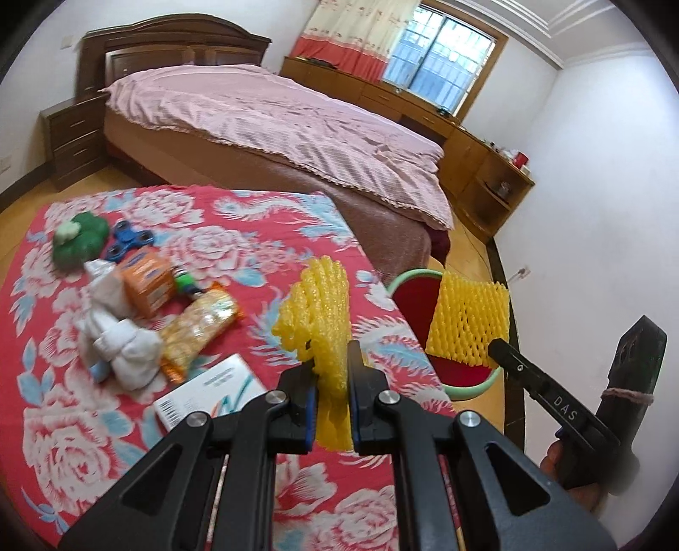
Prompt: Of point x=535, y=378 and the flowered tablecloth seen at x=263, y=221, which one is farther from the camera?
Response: The flowered tablecloth seen at x=263, y=221.

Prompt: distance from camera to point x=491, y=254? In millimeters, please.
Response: Approx. 2045 mm.

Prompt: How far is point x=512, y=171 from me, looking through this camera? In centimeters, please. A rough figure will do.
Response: Approx. 192 cm.

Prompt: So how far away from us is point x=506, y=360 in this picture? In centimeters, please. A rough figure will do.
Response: Approx. 17 cm.

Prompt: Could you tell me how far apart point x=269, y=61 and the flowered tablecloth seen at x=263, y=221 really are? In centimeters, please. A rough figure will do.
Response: Approx. 320 cm.

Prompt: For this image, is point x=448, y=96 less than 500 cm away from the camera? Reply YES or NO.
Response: YES.

